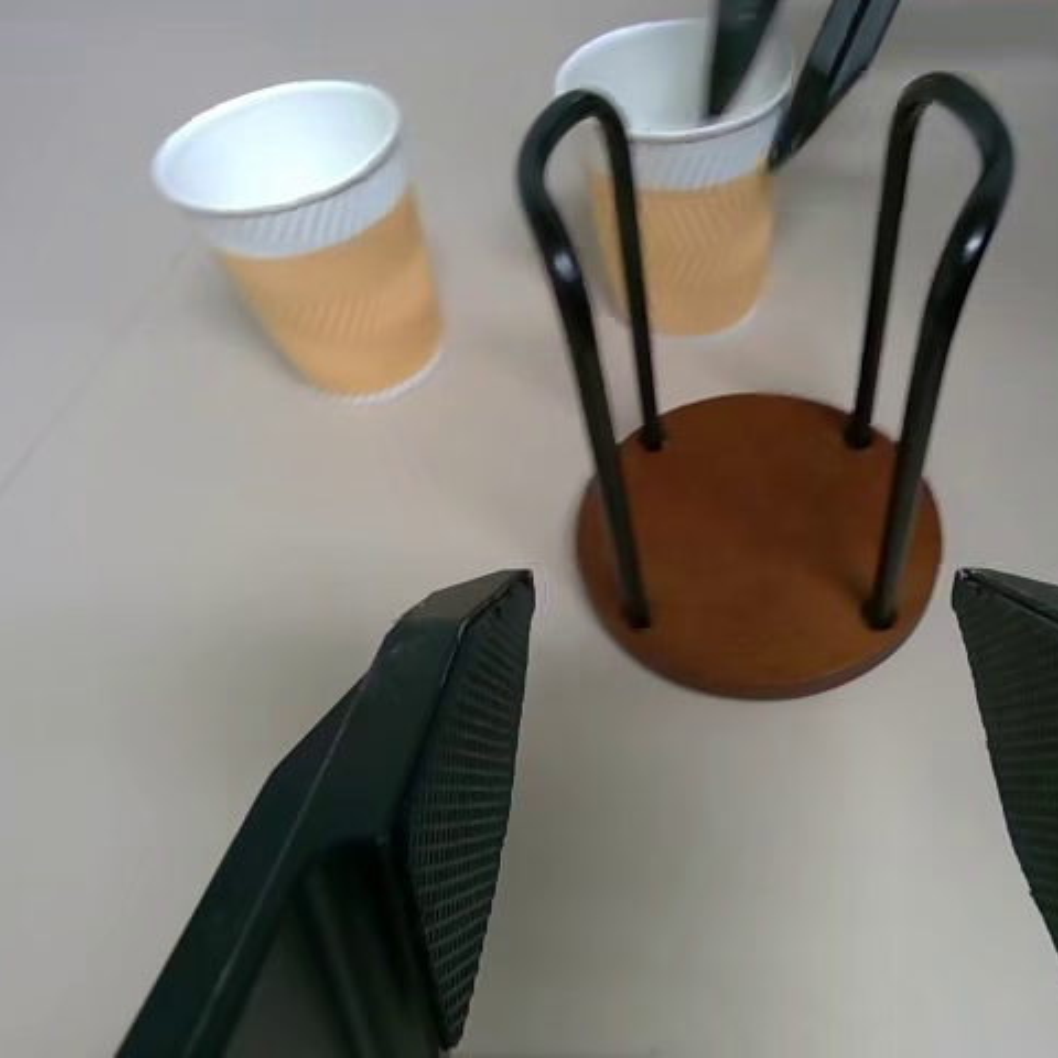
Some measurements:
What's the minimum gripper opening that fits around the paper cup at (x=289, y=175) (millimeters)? Roughly 63 mm.
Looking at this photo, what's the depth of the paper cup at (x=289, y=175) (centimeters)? I'd say 29.1 cm.
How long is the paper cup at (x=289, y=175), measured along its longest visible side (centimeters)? 10.4 cm.
